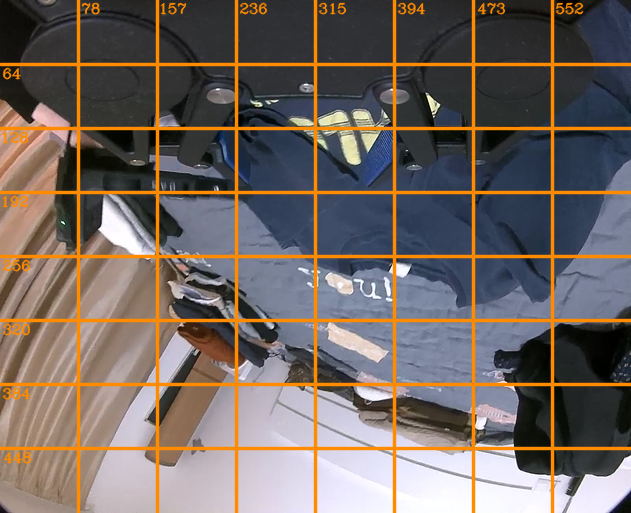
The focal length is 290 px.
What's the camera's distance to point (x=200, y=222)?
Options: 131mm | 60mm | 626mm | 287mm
626mm
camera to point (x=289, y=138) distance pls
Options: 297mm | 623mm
297mm
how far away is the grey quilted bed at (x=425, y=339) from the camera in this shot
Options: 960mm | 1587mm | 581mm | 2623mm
581mm
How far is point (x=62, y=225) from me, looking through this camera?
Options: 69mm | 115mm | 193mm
193mm
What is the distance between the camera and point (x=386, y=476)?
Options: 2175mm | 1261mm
1261mm
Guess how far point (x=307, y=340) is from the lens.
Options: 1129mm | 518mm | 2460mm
1129mm
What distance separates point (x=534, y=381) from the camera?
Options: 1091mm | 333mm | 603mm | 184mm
333mm
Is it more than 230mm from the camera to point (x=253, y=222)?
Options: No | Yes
Yes
